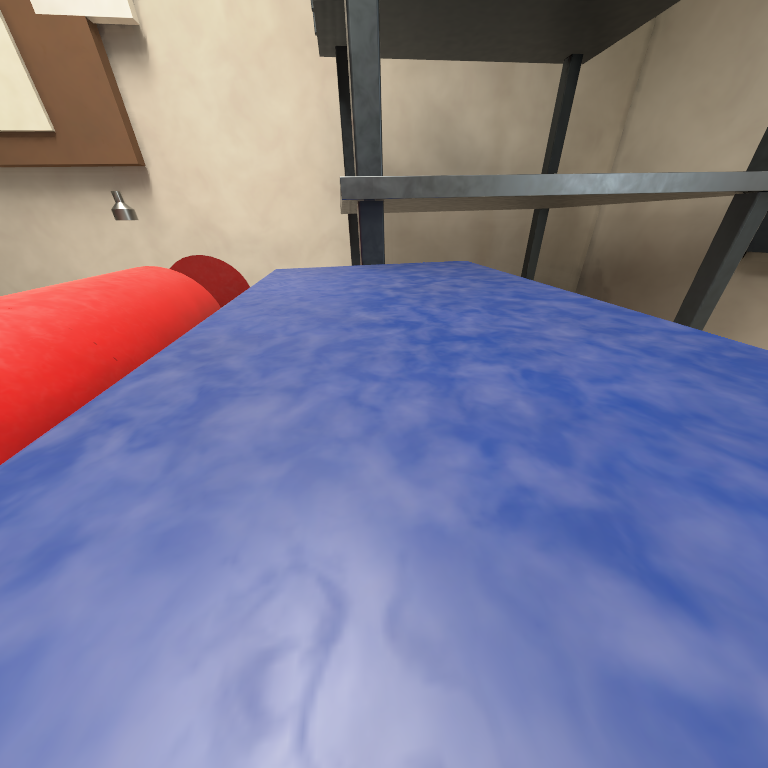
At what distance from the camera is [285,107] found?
7.845 ft

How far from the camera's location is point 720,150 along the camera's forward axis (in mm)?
2096

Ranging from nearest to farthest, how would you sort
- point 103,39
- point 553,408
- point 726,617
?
point 726,617, point 553,408, point 103,39

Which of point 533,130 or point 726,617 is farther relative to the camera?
point 533,130

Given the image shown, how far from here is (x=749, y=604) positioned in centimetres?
11.4

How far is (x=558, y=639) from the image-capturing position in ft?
0.347

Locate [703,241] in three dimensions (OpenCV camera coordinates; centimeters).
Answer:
(250.6, -111.8, 224.1)

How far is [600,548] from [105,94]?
12.098 feet

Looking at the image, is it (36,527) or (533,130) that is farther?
(533,130)

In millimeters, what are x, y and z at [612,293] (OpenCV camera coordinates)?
(2436, -965, 3047)

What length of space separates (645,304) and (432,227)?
2.183 meters

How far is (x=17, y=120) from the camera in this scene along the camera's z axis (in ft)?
6.906

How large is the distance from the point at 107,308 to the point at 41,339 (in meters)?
0.310

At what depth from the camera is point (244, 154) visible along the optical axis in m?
2.502

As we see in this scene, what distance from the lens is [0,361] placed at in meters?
0.734

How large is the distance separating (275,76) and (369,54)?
7.539 feet

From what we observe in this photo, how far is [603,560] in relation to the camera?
0.129 metres

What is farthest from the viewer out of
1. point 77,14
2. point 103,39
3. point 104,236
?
point 104,236

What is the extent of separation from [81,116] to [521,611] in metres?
3.757

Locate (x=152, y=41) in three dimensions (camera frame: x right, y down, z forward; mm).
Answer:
(-1720, -2545, 2124)

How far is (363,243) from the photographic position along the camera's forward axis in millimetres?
1038

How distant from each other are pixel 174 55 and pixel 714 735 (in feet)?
12.264

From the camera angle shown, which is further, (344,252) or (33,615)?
(344,252)
